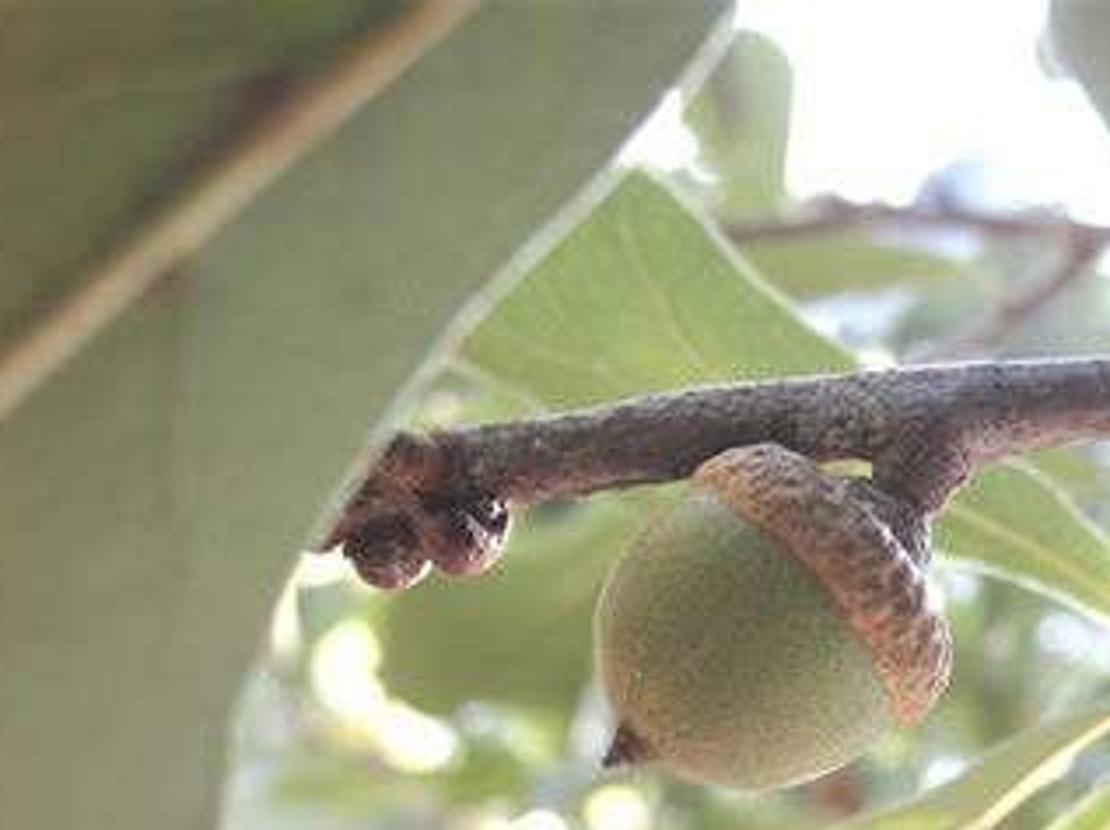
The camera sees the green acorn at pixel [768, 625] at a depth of 4 in.
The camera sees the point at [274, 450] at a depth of 3 in.
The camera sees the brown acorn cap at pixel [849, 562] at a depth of 4 in.
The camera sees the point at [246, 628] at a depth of 3 in.
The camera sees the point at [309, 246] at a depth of 3 in.
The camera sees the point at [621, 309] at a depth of 5 in.
